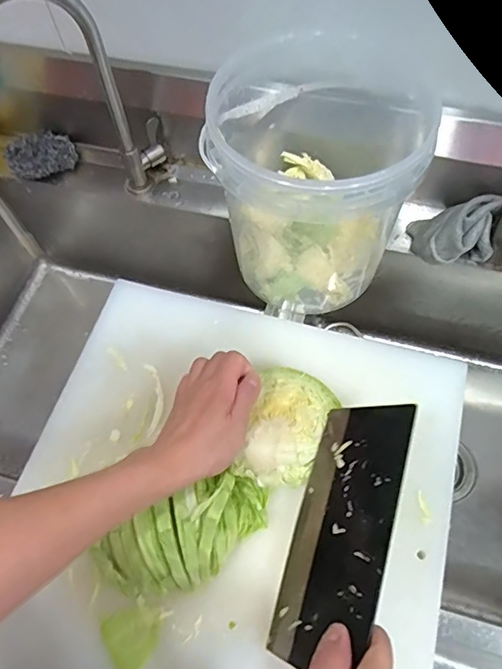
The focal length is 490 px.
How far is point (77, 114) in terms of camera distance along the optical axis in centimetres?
77.6

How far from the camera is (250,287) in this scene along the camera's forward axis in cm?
63.5

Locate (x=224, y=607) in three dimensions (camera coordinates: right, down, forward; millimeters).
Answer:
(-25, 256, 463)

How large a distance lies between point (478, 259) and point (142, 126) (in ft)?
1.617

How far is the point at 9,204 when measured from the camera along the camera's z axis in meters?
0.843

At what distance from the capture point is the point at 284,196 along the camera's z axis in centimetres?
44.7

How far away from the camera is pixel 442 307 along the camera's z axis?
2.478 ft

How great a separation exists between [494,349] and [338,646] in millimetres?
651

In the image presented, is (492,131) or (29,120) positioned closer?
(492,131)

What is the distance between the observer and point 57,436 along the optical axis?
21.11 inches

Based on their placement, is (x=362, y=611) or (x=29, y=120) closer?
(x=362, y=611)

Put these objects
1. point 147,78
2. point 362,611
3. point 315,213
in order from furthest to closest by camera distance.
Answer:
point 147,78
point 315,213
point 362,611

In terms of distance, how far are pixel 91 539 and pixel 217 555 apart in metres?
0.135

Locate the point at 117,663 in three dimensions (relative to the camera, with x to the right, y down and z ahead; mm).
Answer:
(-118, 292, 439)

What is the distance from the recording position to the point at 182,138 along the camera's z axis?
2.372 ft

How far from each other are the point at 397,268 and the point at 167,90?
1.380 feet

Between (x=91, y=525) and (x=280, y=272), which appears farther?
(x=280, y=272)

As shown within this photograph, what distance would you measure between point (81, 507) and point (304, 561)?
0.173 m

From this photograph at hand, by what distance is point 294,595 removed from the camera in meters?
0.372

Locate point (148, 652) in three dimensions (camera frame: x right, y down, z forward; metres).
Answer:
(-0.092, 0.285, 0.442)

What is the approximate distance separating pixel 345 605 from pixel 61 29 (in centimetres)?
70.4

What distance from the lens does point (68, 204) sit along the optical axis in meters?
0.881

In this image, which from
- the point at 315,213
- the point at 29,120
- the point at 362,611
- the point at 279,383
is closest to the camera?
the point at 362,611
